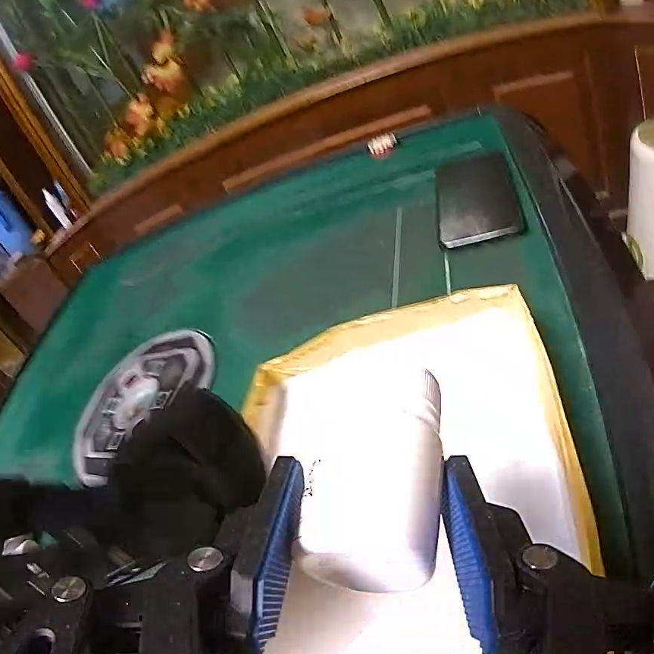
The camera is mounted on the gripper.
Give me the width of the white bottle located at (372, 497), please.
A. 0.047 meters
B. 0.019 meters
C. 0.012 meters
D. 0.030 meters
D
